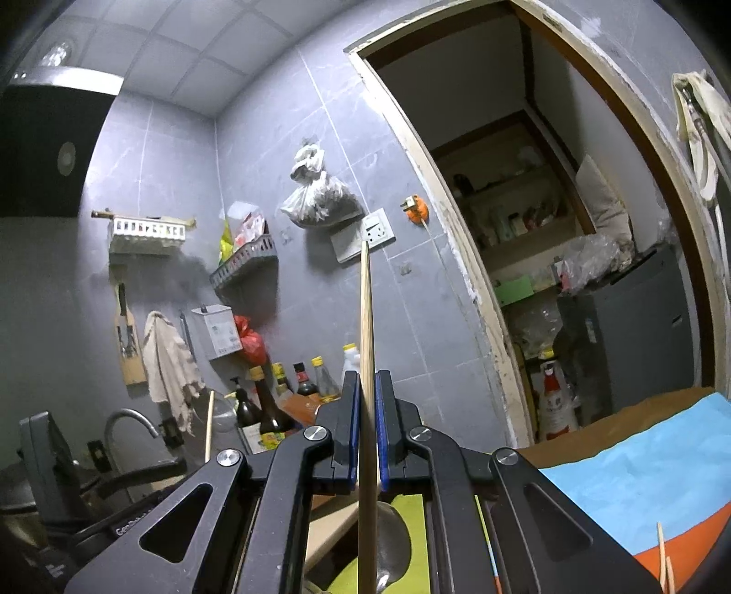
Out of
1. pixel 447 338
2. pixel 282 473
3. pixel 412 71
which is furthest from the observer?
pixel 412 71

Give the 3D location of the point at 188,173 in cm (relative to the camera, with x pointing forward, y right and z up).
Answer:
(90.8, -72.6, 54.6)

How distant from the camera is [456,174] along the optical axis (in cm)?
180.1

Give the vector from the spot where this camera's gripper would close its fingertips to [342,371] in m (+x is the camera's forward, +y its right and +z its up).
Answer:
(0.648, -0.058, -0.150)

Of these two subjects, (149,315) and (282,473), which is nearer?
(282,473)

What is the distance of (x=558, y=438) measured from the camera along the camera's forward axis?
30.8 cm

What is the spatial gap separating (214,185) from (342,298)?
2.683 feet

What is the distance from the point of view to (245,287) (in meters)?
0.961

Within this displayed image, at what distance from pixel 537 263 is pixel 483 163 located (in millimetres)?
812

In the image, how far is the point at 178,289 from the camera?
0.767 metres

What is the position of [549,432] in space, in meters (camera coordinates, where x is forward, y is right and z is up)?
(1.248, 1.090, -0.738)

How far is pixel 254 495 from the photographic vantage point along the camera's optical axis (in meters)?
0.061

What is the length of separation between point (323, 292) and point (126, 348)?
23.50 inches

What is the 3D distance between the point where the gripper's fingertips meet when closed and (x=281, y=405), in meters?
0.530

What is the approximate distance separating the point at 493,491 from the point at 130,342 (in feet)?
2.752

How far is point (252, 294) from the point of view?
3.089 ft

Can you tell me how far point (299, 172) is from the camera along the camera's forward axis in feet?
2.315

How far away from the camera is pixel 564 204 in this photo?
4.711ft

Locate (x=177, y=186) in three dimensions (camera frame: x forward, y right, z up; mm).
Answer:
(852, -725, 466)

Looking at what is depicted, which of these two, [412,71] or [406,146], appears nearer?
[406,146]

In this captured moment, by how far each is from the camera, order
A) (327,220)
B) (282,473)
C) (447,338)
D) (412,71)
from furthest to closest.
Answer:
(412,71), (327,220), (447,338), (282,473)

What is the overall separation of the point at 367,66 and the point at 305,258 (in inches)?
28.24

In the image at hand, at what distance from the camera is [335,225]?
753 millimetres

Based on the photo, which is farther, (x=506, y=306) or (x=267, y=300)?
(x=506, y=306)

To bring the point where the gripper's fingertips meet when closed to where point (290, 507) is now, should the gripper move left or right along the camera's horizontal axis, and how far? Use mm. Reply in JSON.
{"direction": "left", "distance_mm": 17}

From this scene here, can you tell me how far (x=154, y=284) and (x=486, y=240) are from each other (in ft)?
6.085

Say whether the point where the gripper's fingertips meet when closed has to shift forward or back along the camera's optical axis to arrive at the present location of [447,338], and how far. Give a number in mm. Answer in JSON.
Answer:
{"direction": "forward", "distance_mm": 510}
